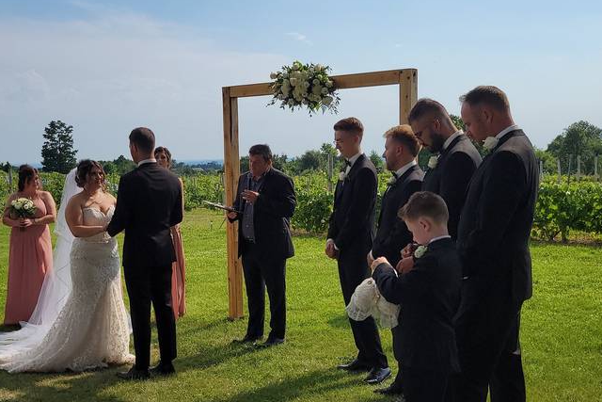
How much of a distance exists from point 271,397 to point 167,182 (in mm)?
2211

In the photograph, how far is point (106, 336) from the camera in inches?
277

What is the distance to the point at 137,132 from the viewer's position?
6562 mm

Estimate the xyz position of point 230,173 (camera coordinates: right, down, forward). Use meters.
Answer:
(-0.86, -0.33, 8.69)

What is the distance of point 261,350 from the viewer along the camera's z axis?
293 inches

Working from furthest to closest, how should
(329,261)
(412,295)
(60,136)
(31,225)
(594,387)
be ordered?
(60,136), (329,261), (31,225), (594,387), (412,295)

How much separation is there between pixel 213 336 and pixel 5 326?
9.18 ft

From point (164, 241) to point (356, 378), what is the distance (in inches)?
86.7

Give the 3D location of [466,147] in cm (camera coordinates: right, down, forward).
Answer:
(107, -35, 459)

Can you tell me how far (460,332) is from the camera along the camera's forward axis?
4019mm

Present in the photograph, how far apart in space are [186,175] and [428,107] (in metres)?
33.6

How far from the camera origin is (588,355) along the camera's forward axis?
7.00 metres

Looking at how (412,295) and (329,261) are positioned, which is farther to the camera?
(329,261)

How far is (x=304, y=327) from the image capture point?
27.8ft

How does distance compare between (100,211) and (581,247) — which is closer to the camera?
(100,211)

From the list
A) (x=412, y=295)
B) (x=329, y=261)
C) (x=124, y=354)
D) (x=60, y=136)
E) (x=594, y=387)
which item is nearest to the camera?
(x=412, y=295)

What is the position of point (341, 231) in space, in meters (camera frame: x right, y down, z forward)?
(0.38, 0.28, 6.45)

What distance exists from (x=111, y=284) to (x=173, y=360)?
100cm

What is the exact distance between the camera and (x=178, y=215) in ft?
23.4

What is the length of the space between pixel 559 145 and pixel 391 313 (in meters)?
69.1

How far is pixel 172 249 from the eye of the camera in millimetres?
6680

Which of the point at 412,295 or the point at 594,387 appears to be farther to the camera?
the point at 594,387

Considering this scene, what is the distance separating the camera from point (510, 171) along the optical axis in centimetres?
386
